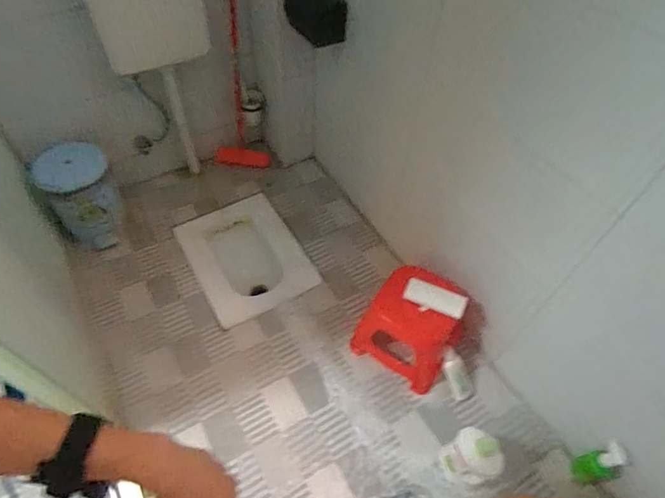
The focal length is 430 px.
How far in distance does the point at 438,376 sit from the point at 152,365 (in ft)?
3.040

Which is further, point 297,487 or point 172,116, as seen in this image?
point 172,116

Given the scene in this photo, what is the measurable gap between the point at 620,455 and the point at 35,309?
1611 millimetres

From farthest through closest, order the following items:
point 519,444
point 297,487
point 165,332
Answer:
point 165,332, point 519,444, point 297,487

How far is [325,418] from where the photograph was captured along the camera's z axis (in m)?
1.330

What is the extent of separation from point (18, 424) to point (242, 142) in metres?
1.872

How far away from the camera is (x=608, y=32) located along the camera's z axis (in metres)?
0.786

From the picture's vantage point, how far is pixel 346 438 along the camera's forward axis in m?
1.292

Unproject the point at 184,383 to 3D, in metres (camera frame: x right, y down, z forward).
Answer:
(-0.475, 0.434, 1.352)

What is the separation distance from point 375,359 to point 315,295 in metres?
0.348

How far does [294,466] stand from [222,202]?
48.80 inches

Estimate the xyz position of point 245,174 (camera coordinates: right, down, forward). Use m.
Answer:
(-0.423, -0.360, 2.044)

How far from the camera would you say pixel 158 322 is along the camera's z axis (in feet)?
5.019

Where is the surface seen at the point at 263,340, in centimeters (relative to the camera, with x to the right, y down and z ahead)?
(-24.3, 31.8, 147.3)

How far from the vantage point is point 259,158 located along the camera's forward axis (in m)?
2.028

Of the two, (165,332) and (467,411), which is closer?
(467,411)

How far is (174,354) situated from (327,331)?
1.734ft

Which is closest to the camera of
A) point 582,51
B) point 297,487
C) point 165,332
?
point 582,51

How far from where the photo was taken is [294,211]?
6.423 feet

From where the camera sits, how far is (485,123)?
125.8 cm

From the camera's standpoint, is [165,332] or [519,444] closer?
[519,444]

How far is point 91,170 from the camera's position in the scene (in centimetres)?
153.5

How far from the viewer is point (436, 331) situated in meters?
1.383
